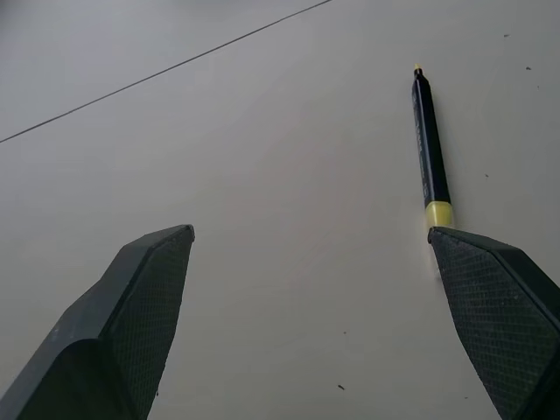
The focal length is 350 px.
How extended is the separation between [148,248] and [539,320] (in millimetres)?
76

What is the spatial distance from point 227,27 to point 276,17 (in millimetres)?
39

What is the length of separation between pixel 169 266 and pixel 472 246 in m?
0.072

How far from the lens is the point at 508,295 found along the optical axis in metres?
0.068

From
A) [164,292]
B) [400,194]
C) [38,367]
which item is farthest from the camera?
[400,194]

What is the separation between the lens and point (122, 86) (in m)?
0.235

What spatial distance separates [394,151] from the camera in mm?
194

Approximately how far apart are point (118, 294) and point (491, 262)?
76 millimetres

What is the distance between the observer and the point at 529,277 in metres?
0.067

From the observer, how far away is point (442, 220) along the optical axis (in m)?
0.168

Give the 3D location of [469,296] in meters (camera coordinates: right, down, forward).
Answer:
(0.045, 0.020, 0.082)

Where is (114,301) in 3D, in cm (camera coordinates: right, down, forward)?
(-2.9, 1.6, 6.0)

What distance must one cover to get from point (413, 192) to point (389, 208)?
0.057 ft

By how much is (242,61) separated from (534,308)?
222 millimetres

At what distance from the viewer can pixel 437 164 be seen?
18.4cm

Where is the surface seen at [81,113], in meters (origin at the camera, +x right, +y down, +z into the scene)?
(-0.130, -0.065, 0.225)

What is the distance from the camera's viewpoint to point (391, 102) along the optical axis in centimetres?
21.2

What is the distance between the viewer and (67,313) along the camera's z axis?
0.060 meters

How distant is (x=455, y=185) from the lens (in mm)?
183

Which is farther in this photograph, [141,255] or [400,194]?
[400,194]

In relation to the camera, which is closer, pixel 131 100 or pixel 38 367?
pixel 38 367

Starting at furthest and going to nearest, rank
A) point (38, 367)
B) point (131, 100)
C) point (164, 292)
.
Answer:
point (131, 100)
point (164, 292)
point (38, 367)

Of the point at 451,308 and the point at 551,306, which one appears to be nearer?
the point at 551,306
